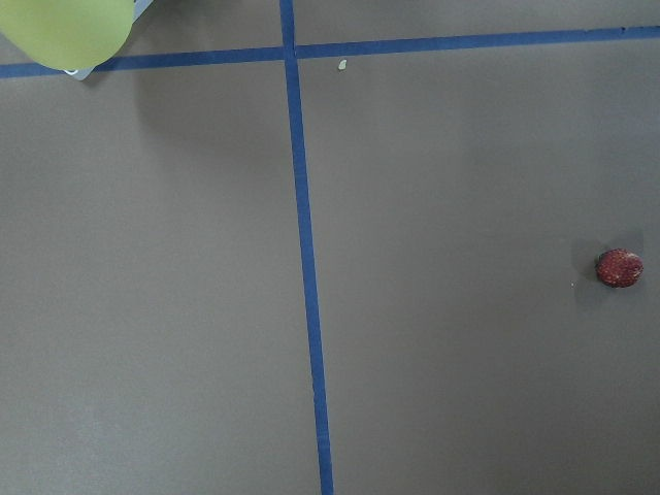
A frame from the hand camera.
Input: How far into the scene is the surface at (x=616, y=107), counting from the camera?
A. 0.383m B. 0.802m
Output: A. 0.383m
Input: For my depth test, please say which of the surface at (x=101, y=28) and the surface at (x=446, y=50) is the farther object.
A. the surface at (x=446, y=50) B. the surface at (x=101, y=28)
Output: A. the surface at (x=446, y=50)
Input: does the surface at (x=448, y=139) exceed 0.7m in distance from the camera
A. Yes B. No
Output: B. No
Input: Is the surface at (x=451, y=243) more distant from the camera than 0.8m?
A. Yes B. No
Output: B. No
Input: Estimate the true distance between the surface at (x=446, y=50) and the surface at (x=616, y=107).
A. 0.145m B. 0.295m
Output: A. 0.145m
